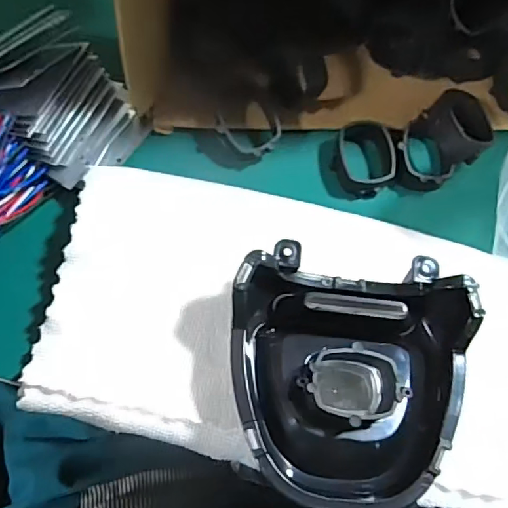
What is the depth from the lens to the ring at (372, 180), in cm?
34.4
